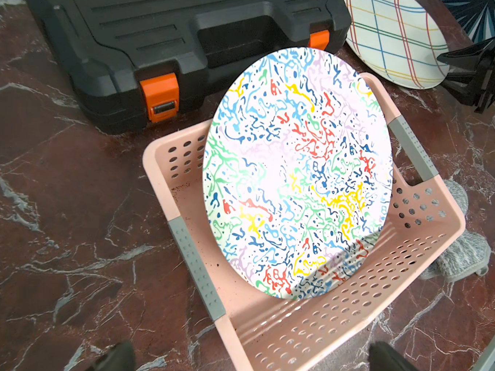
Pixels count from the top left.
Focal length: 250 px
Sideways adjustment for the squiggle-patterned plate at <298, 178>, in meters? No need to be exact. It's 0.05 m to the right.
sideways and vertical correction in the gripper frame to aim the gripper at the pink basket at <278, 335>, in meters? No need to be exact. Move the gripper 0.03 m to the right and 0.13 m down.
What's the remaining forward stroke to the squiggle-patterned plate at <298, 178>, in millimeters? 198 mm forward.
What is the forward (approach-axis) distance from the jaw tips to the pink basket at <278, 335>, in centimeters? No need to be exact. The pink basket at <278, 335>: 11 cm.
